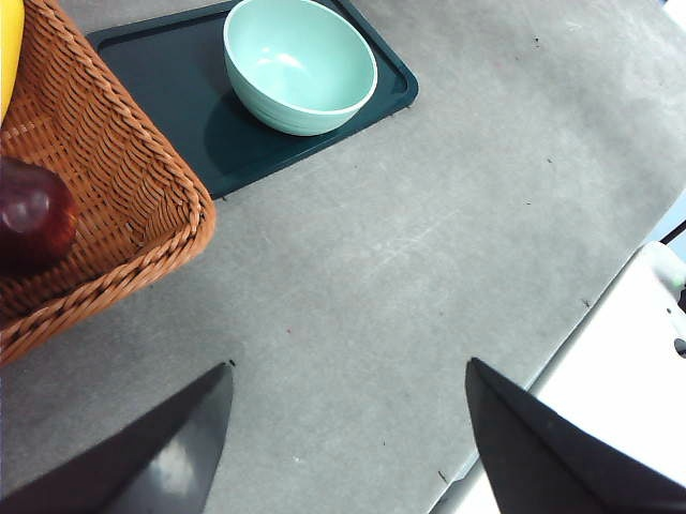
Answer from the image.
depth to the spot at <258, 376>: 31.4 centimetres
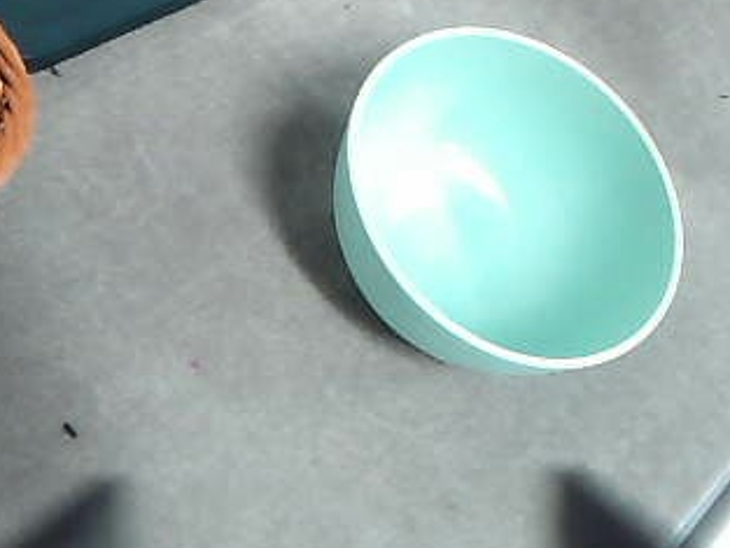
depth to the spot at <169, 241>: 34.4 centimetres
